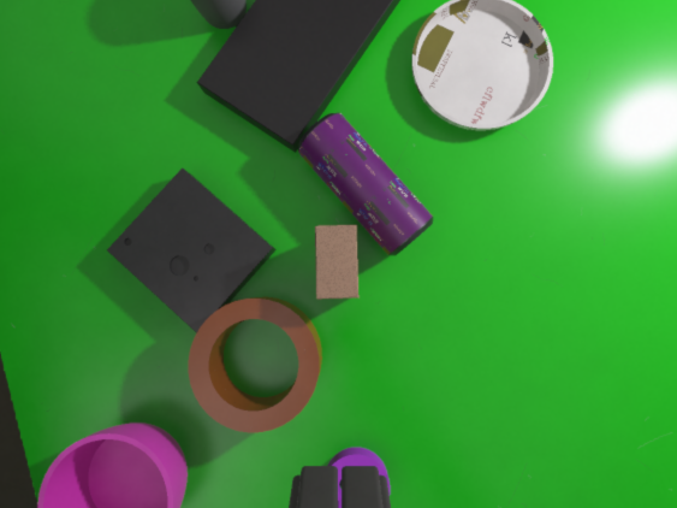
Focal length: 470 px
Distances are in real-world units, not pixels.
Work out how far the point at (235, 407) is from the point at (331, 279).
5.4 in
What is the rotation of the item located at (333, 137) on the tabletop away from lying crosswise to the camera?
49 deg
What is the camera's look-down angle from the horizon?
86 deg
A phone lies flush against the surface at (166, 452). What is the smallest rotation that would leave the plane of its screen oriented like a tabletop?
85 deg
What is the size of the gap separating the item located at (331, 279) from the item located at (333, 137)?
0.4 in
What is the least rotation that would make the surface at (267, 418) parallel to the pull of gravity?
90 deg
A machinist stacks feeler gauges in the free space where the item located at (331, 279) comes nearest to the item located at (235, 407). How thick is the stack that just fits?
0.9 in
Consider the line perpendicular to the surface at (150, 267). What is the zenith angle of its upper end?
0 deg
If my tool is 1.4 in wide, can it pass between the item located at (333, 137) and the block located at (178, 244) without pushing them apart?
yes
